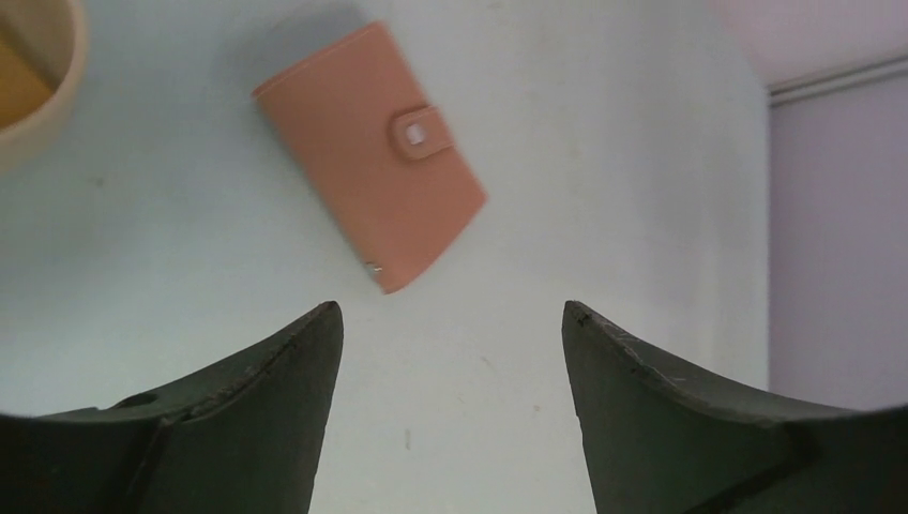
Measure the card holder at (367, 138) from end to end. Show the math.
Actual span ≈ 10.3 cm
Edges: (315, 53), (440, 254)
Apparent span = sqrt((440 - 315)^2 + (254 - 53)^2) = 237 px
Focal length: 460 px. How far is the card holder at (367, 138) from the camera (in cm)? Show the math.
Distance = focal length * actual span / apparent span = 460 * 10.3 / 237 = 20.0 cm
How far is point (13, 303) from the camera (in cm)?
14.2
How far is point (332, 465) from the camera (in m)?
0.209
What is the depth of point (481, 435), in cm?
27.1
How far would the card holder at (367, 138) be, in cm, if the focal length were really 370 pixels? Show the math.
Distance = focal length * actual span / apparent span = 370 * 10.3 / 237 = 16.1 cm
